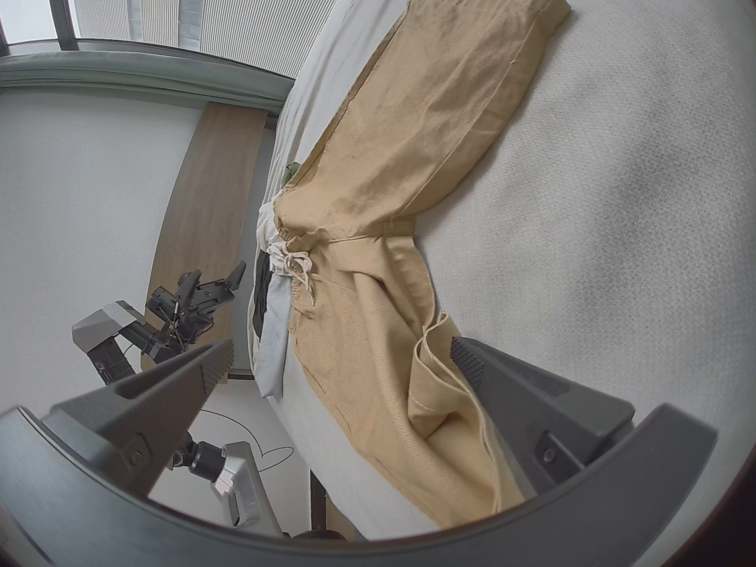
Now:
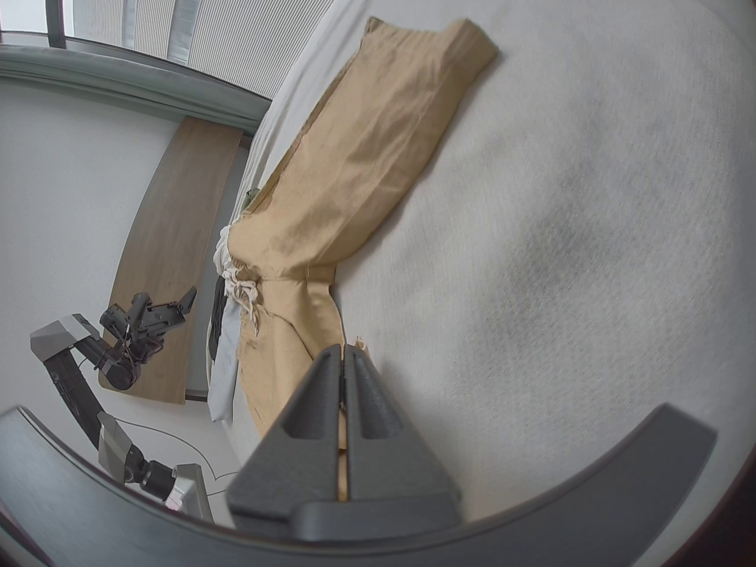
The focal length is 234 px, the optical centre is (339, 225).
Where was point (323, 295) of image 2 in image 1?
[407, 248]
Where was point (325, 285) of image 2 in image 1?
[408, 238]
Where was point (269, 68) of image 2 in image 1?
[287, 48]
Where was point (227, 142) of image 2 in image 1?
[253, 124]
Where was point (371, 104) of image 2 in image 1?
[439, 58]
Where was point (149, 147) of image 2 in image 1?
[174, 136]
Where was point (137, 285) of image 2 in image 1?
[176, 269]
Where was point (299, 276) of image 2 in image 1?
[377, 233]
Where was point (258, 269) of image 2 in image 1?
[325, 232]
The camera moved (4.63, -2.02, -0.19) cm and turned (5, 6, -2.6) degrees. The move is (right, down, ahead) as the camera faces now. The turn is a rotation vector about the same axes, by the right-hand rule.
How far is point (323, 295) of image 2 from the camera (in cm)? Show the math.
In image 1: (407, 248)
Lens distortion: small
Corrected for the turn = (407, 248) rotated by (-5, -6, 2.6) degrees = (380, 271)
Disparity in x = 380 − 323 = 57 px
Pixels from centre = 380 − 339 = 41 px
Depth = (focal length × move right − pixels from centre × move ahead) / disparity = (234 × 4.63 − 41 × (-0.19)) / 57 = (1083.42 − (-7.79)) / 57 = 1091.21 / 57 = 19.1 cm
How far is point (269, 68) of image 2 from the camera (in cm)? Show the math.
In image 1: (287, 48)
Lens distortion: too large to triangulate
Estimated depth ≈ 110.2 cm
